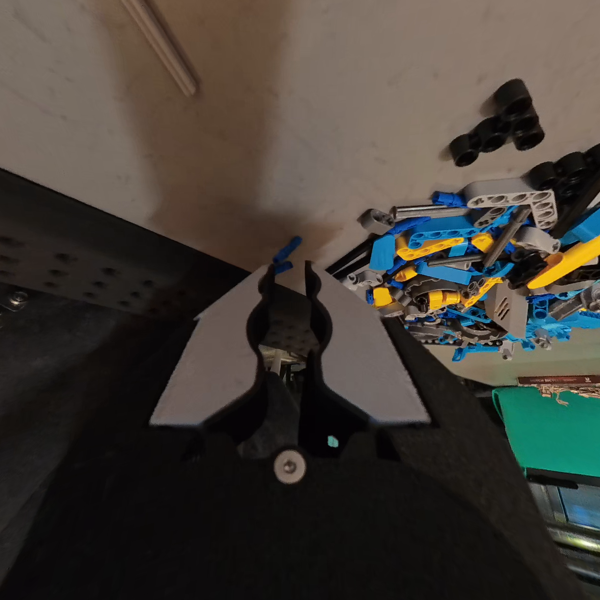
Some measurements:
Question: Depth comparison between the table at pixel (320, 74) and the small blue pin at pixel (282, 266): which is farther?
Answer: The small blue pin

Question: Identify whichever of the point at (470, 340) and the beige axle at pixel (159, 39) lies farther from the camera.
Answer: The point at (470, 340)

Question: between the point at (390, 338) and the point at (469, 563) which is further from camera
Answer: The point at (390, 338)

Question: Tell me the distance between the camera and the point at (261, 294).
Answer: 10.6 cm

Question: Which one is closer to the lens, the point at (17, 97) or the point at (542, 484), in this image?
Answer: The point at (17, 97)

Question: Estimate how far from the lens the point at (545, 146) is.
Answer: 10.0 cm

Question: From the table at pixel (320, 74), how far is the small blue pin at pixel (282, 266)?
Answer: 11.4 cm

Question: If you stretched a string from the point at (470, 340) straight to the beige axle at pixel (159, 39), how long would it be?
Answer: 25.9 cm

